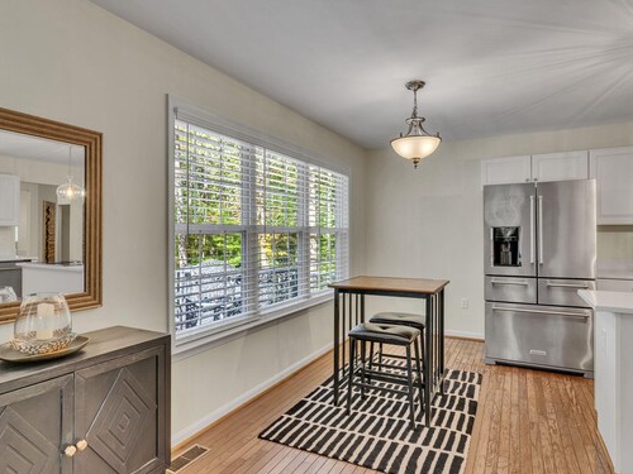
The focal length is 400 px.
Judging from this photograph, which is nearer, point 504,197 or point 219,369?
point 219,369

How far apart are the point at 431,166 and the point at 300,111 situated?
2179mm

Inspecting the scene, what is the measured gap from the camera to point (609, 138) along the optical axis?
14.0ft

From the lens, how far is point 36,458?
1385 mm

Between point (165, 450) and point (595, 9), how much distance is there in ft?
10.1

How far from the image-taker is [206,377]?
2738 millimetres

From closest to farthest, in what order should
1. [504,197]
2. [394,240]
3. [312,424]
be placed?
[312,424] → [504,197] → [394,240]

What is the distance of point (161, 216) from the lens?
7.87 ft

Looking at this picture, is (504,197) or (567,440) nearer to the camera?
(567,440)

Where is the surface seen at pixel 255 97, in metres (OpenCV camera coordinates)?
(-0.50, -1.14, 3.21)

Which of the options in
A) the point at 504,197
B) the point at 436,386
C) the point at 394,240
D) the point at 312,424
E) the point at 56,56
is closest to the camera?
the point at 56,56

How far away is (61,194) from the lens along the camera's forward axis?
6.14ft

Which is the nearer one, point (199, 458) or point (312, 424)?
point (199, 458)

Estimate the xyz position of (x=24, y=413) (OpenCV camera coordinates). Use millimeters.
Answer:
(-1006, 610, 1353)

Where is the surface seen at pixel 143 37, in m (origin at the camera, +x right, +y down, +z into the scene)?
(-1.00, -1.16, 2.26)

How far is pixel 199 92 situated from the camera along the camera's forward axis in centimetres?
265

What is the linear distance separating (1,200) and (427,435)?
2.74 m

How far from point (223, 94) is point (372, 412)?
2616 mm

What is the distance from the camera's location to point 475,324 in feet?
16.4

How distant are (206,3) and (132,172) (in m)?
0.98

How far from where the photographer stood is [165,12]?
6.74ft

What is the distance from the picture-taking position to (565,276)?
3.81 meters

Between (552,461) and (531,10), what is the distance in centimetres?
254
